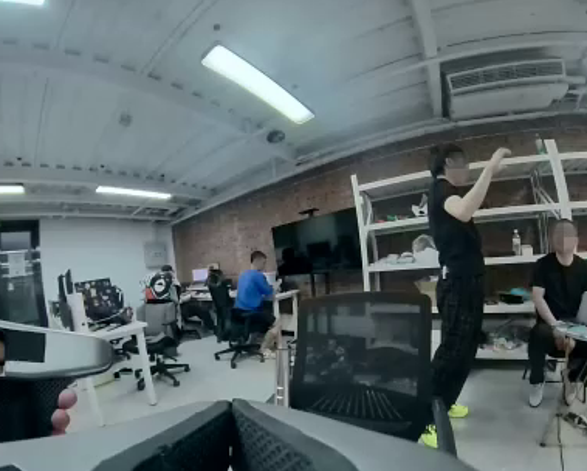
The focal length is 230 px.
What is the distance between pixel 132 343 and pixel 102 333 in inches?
30.57

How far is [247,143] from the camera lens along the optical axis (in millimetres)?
3529

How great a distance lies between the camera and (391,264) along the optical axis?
2.574 meters

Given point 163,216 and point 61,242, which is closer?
point 61,242

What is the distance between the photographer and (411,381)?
67.9 centimetres

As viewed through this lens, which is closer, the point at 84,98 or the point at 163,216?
the point at 84,98

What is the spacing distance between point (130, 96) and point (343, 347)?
2836mm

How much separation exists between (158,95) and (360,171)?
2696 millimetres

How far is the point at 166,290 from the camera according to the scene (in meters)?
2.338

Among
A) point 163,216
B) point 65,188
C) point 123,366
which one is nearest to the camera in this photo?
point 123,366

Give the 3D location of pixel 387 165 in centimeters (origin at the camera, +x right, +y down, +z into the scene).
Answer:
(130.0, -97.8, 330.7)

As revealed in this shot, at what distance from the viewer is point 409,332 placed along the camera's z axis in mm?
765

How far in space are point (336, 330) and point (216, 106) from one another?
2668mm

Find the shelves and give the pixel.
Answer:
(513,259)

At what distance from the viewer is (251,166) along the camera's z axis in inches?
171.25

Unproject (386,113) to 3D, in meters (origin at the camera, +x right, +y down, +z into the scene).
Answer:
(1.302, -1.671, 3.215)

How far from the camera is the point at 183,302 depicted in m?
3.750

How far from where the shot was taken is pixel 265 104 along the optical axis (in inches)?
107.50
